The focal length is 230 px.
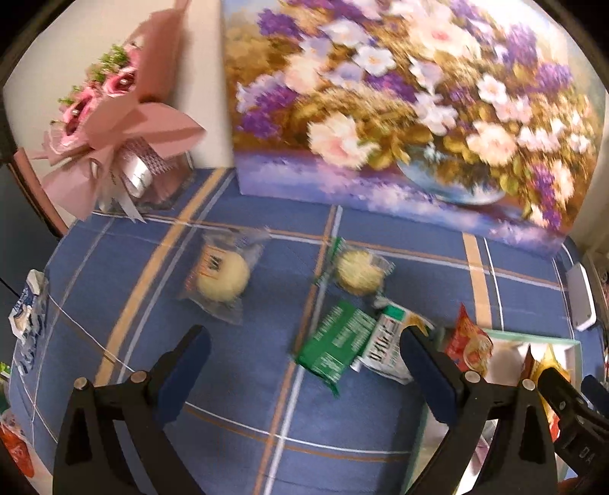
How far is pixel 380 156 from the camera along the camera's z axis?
26.0 centimetres

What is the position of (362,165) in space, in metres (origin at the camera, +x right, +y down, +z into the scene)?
(0.076, -0.123, 0.276)

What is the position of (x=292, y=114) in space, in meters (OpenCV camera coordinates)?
(-0.014, -0.184, 0.250)

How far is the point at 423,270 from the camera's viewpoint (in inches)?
10.22

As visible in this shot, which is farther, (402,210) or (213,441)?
(402,210)

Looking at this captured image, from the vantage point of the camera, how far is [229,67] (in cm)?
21.4

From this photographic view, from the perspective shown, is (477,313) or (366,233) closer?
(477,313)

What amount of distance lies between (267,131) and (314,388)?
307 mm

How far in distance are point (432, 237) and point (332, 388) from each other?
238 mm

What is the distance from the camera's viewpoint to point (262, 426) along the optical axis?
0.172 metres

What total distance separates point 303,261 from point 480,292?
0.235 m

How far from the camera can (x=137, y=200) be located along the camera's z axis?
0.960 ft

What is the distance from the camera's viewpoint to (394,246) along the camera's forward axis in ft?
0.925

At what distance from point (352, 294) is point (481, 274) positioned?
189 millimetres

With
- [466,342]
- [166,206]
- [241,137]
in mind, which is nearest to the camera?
[466,342]

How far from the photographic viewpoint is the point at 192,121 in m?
0.212

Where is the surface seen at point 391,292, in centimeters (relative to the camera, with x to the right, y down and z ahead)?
(9.8, 3.5, 24.5)

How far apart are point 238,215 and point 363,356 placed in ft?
0.832

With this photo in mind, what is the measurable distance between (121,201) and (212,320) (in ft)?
0.784

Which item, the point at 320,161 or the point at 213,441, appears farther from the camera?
the point at 320,161

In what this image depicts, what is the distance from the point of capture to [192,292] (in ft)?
0.756

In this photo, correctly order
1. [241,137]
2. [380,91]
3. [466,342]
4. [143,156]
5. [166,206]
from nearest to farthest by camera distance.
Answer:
1. [466,342]
2. [380,91]
3. [143,156]
4. [241,137]
5. [166,206]

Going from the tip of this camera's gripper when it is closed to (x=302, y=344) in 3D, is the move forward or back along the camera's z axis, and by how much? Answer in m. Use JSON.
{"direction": "forward", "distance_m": 0.088}

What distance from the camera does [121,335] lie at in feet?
0.727

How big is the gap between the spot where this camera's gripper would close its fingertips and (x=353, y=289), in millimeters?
116

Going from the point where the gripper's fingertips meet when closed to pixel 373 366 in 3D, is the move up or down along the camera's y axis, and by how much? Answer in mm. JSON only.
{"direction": "down", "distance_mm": 57}

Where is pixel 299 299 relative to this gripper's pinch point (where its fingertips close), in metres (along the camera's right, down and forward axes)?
(-0.004, 0.005, 0.117)
